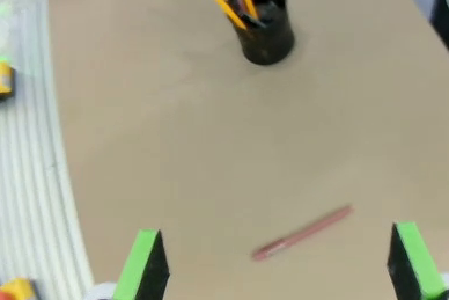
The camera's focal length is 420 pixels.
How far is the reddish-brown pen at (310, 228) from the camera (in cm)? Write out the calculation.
Physical span: about 13.9 cm
Edges: (252, 258), (350, 209)
Apparent span = sqrt((350 - 252)^2 + (258 - 209)^2) = 110 px
Distance = focal length * physical span / apparent span = 420 * 13.9 / 110 = 53.1 cm
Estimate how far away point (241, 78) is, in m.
0.614
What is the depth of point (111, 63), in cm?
66.5
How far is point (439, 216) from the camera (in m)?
0.497
